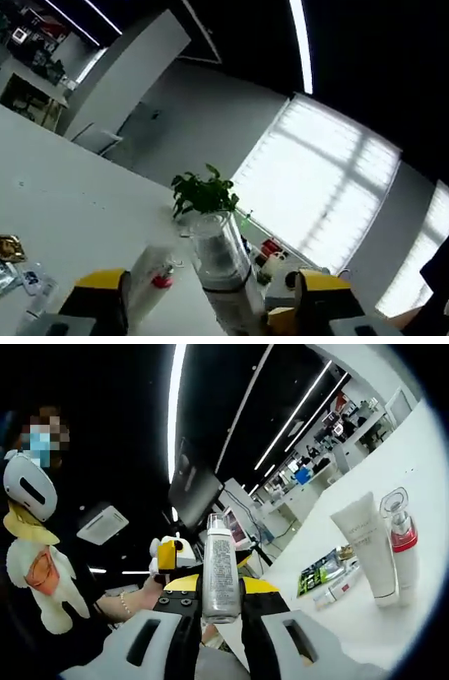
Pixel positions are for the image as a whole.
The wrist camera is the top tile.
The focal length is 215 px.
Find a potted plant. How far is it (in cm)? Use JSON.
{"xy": [203, 193], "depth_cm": 104.1}
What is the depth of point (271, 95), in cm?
290.1
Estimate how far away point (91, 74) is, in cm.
244.1
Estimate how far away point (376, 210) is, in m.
1.967
